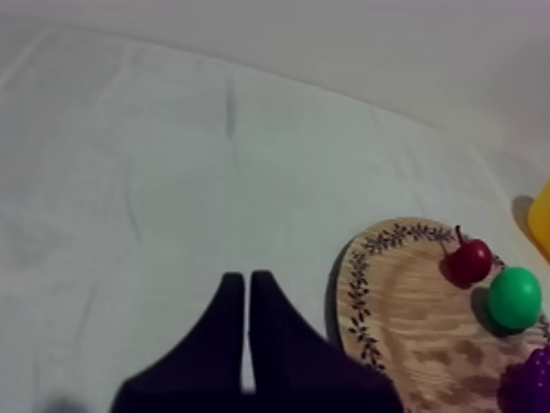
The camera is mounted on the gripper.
How much farther than the board at x=401, y=309 is the point at x=482, y=196 from the camera?
[A] 0.14 m [B] 0.39 m [C] 0.24 m

[C] 0.24 m

The point at x=531, y=370 or the red fruit at x=471, y=261: which one is nearer the camera?
[A] the point at x=531, y=370 [B] the red fruit at x=471, y=261

[A] the point at x=531, y=370

Estimate how far from the lens the point at x=112, y=66 is.
[A] 0.25 m [B] 0.52 m [C] 0.12 m

[B] 0.52 m

